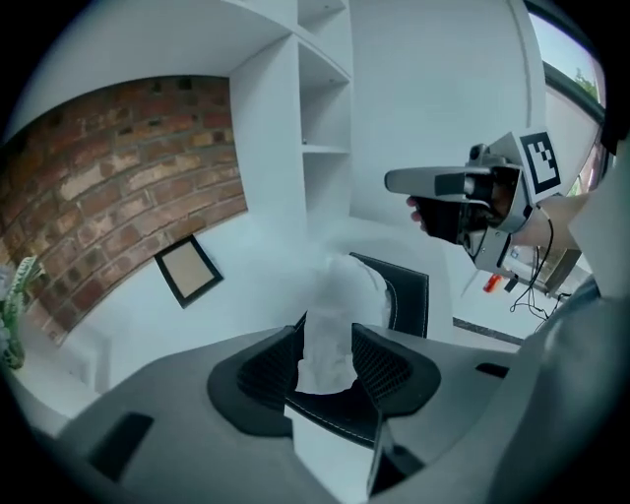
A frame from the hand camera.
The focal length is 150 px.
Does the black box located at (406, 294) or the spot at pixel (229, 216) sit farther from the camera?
the spot at pixel (229, 216)

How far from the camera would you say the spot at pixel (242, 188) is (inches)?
approximately 18.1 inches

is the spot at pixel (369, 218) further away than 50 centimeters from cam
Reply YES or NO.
YES

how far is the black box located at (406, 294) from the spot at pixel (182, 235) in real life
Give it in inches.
approximately 21.2 inches

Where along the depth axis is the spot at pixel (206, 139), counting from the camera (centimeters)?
approximately 29.9 centimeters

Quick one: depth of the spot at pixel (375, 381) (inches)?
approximately 2.6 inches

